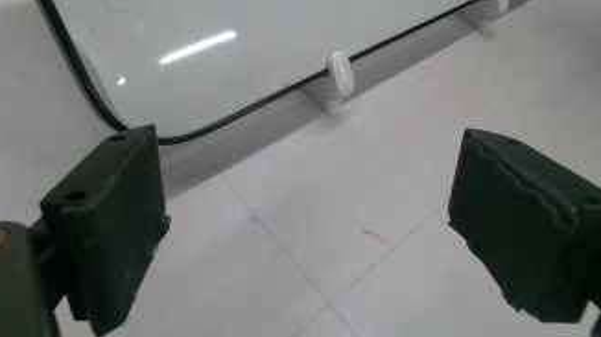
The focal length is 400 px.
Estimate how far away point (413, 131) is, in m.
0.233
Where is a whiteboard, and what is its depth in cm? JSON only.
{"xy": [190, 41], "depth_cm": 15.7}
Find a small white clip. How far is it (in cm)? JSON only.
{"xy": [330, 89], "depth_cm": 21.1}
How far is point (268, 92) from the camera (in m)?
0.185
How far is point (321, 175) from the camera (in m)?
0.202
